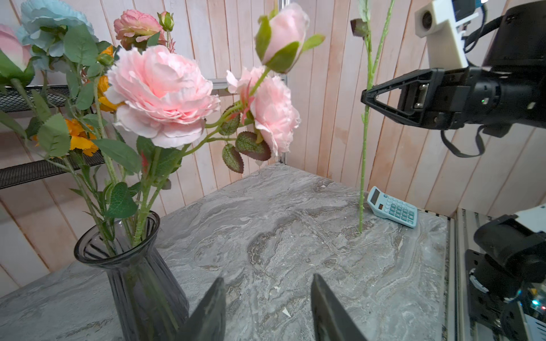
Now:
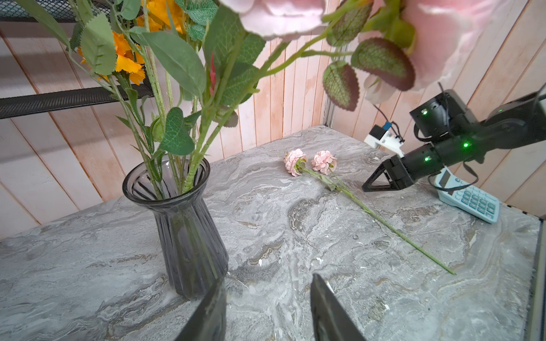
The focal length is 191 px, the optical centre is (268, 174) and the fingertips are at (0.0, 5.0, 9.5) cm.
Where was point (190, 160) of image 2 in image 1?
[137, 218]
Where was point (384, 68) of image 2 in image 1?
[250, 149]
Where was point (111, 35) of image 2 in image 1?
[65, 124]
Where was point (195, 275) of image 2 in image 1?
[154, 331]
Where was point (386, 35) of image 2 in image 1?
[251, 130]
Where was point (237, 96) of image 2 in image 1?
[168, 168]
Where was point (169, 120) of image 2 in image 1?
[114, 194]
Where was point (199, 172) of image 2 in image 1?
[150, 224]
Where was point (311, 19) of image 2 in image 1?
[193, 135]
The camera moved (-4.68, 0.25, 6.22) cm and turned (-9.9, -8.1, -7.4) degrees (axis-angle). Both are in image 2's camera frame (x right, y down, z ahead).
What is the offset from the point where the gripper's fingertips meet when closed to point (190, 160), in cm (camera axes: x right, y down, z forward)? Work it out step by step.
Same point in image 1: (137, 218)
Lens distortion: small
With the camera's turn undone = (137, 218) rotated by (9.9, 8.1, 7.4) degrees = (173, 168)
Parallax in x = 173 - 190 = -17 px
Pixels from centre = 173 - 268 = -95 px
Depth = (focal length * move right - pixels from centre * move ahead) / parallax = (191 * (-4.68) - (-95) * 6.22) / (-17) = (-893.88 - (-590.9)) / (-17) = -302.98 / (-17) = 17.8 cm
Right of the camera = (x - centre x) * depth / focal length = (190 - 268) * 17.8 / 191 = -7.3 cm
Down from the camera = (y - centre y) * depth / focal length = (160 - 174) * 17.8 / 191 = -1.3 cm
Offset = (right, down, depth) - fingertips = (-7.3, -1.3, 17.8) - (0.0, 5.0, 9.5) = (-7.3, -6.3, 8.3) cm
Would closing now pinch that exact spot? no
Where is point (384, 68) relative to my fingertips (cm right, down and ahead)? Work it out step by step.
Same point in image 1: (250, 149)
Lens distortion: small
With the camera's turn undone = (250, 149) rotated by (9.9, 8.1, 7.4) degrees = (283, 114)
Parallax in x = 283 - 384 = -101 px
Pixels from centre = 283 - 268 = 15 px
Depth = (focal length * move right - pixels from centre * move ahead) / parallax = (191 * (-4.68) - 15 * 6.22) / (-101) = (-893.88 - 93.3) / (-101) = -987.18 / (-101) = 9.8 cm
Right of the camera: about 5.9 cm
Down from the camera: about -5.1 cm
Offset = (right, down, depth) - fingertips = (5.9, -5.1, 9.8) - (0.0, 5.0, 9.5) = (5.9, -10.1, 0.3) cm
Would closing now pinch that exact spot? no
